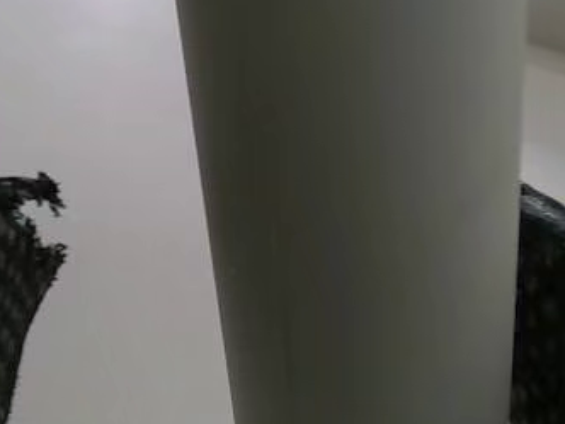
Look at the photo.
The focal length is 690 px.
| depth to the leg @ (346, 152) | 7 cm. |
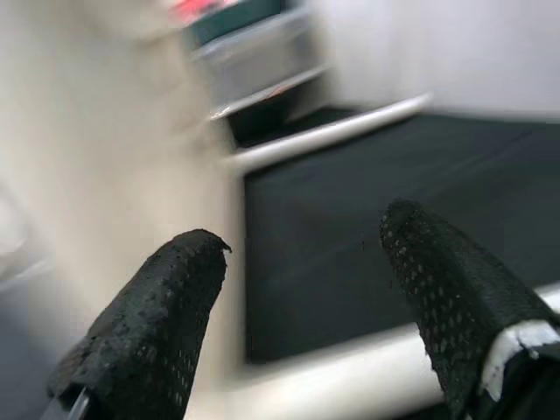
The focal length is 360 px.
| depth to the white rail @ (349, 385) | 20 cm. |
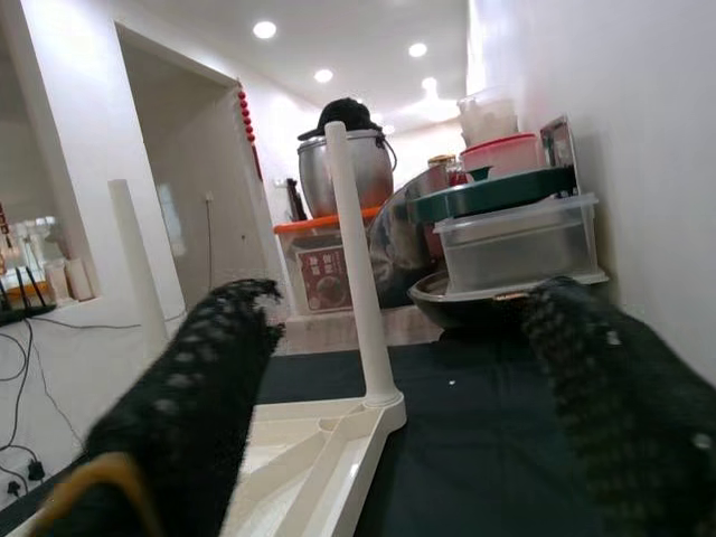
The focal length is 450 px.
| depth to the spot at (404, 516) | 43 cm. |
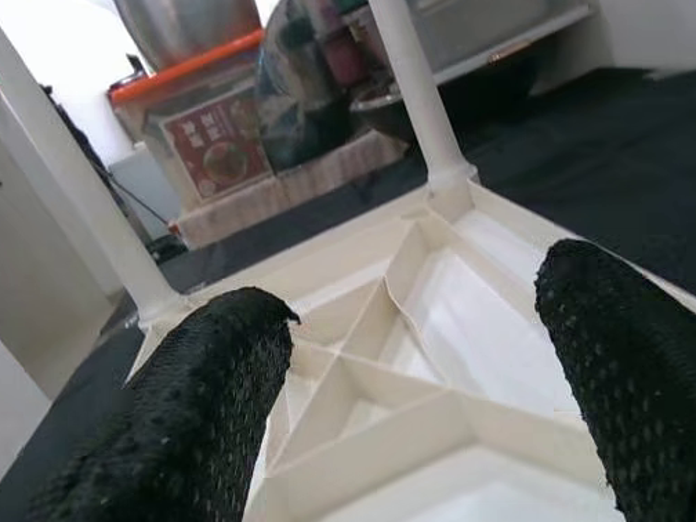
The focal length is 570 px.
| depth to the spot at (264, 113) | 117 cm. |
